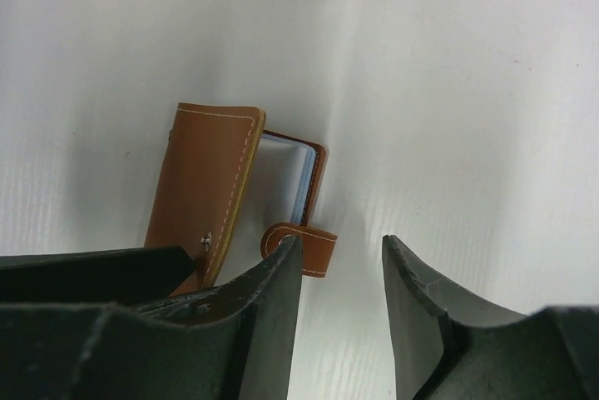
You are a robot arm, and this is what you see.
How far is the wallet at (218,133) from the end effector fingertips? (Unit: cm) Return JSON.
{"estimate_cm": 6.4}
